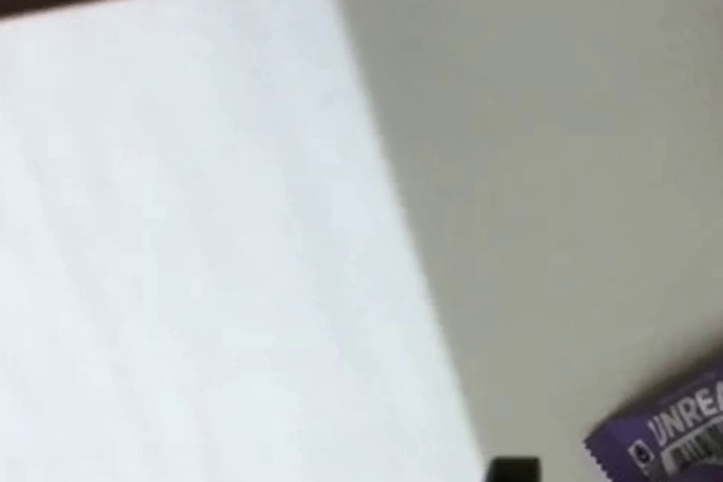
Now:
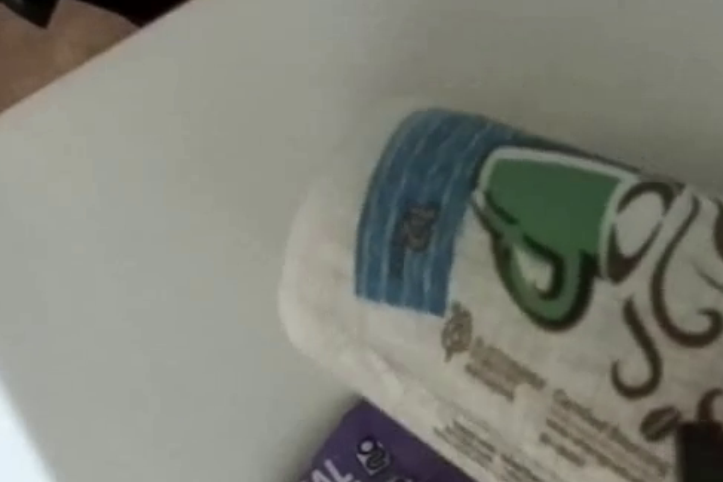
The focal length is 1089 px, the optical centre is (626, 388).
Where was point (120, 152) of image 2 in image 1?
[592, 16]
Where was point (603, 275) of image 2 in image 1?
out of view
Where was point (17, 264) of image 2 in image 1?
[447, 93]
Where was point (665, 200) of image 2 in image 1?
out of view
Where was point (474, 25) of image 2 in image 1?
out of view
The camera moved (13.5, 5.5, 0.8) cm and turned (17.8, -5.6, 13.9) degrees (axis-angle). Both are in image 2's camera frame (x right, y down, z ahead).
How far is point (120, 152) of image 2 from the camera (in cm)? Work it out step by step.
Same point in image 1: (592, 16)
Lens distortion: small
Corrected for the turn = (592, 16) rotated by (-17.8, 5.6, -13.9) degrees = (653, 370)
Parallax in x = 653 - 120 = 533 px
Pixels from centre = 653 - 626 = 27 px
Depth = (focal length · move right - pixels from centre · move ahead) / parallax = (1089 · 13.5 - 27 · 0.8) / 533 = (14701.5 - 21.6) / 533 = 14679.9 / 533 = 27.5 cm
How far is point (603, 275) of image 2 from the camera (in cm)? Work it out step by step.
Same point in image 1: out of view, so can't triangulate
Depth ≈ 18.0 cm
